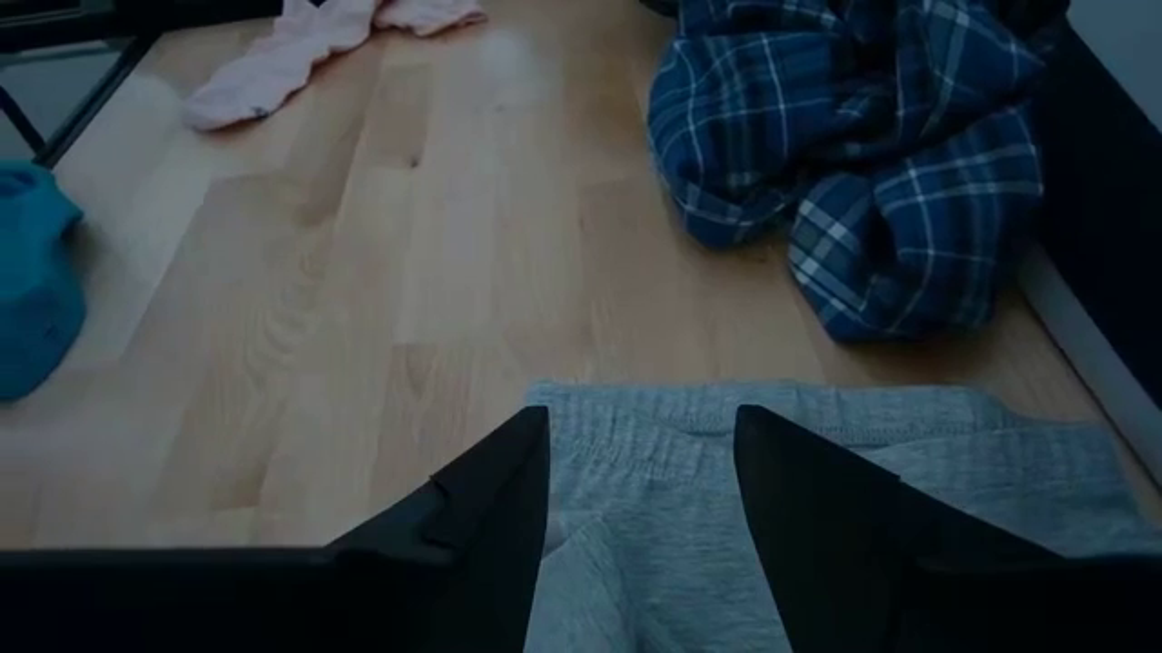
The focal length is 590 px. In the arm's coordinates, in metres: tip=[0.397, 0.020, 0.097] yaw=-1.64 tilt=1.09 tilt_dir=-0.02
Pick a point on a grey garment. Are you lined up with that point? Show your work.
Grey garment: pixel (650, 586)
Spot straight below the gripper: (647, 595)
Error right in the picture ~ 0.001 m
Error up in the picture ~ 0.002 m
Picture right, in the arm's axes = (cos(yaw), sin(yaw)) = (cos(-1.64), sin(-1.64)) = (-0.069, -0.998)
Picture up, in the arm's axes = (-sin(yaw), cos(yaw)) = (0.998, -0.069)
Move = error right * picture right + error up * picture up = 0.001 * (-0.069, -0.998) + 0.002 * (0.998, -0.069) = (0.002, -0.001) m
Goal = tip + move = (0.397, 0.020) + (0.002, -0.001) = (0.399, 0.019) m
Length of the move = sqrt(0.002**2 + (-0.001)**2) = 0.002 m
Lined up (within 0.02 m)? 0.002 < 0.02, so yes
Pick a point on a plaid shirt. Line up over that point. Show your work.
Plaid shirt: pixel (841, 107)
Spot straight below the gripper: (647, 595)
Error right in the picture ~ 0.088 m
Error up in the picture ~ 0.160 m
Picture right, in the arm's axes = (cos(yaw), sin(yaw)) = (cos(-1.64), sin(-1.64)) = (-0.069, -0.998)
Picture up, in the arm's axes = (-sin(yaw), cos(yaw)) = (0.998, -0.069)
Move = error right * picture right + error up * picture up = 0.088 * (-0.069, -0.998) + 0.160 * (0.998, -0.069) = (0.154, -0.099) m
Goal = tip + move = (0.397, 0.020) + (0.154, -0.099) = (0.551, -0.079) m
Length of the move = sqrt(0.154**2 + (-0.099)**2) = 0.183 m
Lined up to begin with (within 0.02 m)? 0.183 >= 0.02, so no
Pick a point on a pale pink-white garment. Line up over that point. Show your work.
Pale pink-white garment: pixel (316, 33)
Spot straight below the gripper: (647, 595)
Error right in the picture ~ -0.215 m
Error up in the picture ~ 0.389 m
Picture right, in the arm's axes = (cos(yaw), sin(yaw)) = (cos(-1.64), sin(-1.64)) = (-0.069, -0.998)
Picture up, in the arm's axes = (-sin(yaw), cos(yaw)) = (0.998, -0.069)
Move = error right * picture right + error up * picture up = -0.215 * (-0.069, -0.998) + 0.389 * (0.998, -0.069) = (0.403, 0.188) m
Goal = tip + move = (0.397, 0.020) + (0.403, 0.188) = (0.800, 0.208) m
Length of the move = sqrt(0.403**2 + 0.188**2) = 0.445 m
Lined up to begin with (within 0.02 m)? 0.445 >= 0.02, so no
